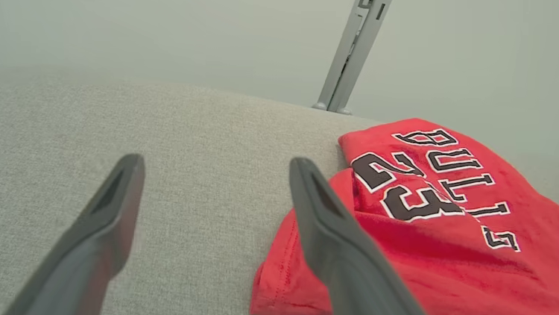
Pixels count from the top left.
**Check if the garment near <473, 264> is closer to camera than the spot at pixel <150, 273>. True or false?**
false

**What is the distance between the camera and the spot at pixel <82, 89> in millimetres? A rough figure will do.**
437 mm

**Range to the spot at pixel <96, 75> in millimetres? A rough figure will do.**
488 mm

